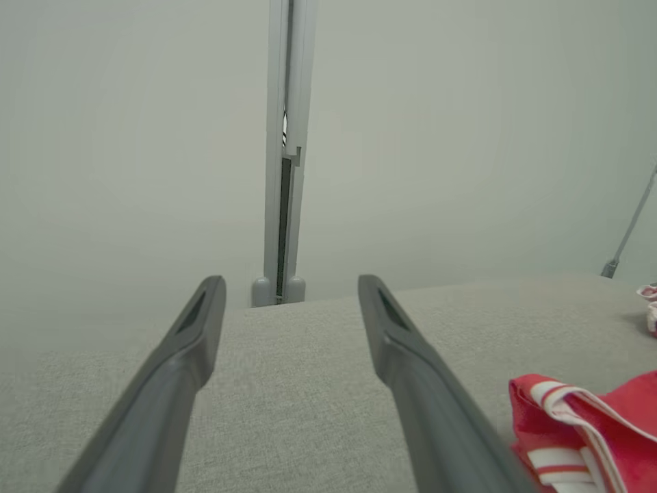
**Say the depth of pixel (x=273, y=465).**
around 19.2 cm

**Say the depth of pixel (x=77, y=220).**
around 52.2 cm

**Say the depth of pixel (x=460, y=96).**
around 69.3 cm

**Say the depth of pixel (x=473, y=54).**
around 67.0 cm

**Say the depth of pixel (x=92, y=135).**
around 49.0 cm

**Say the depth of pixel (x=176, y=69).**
around 50.5 cm

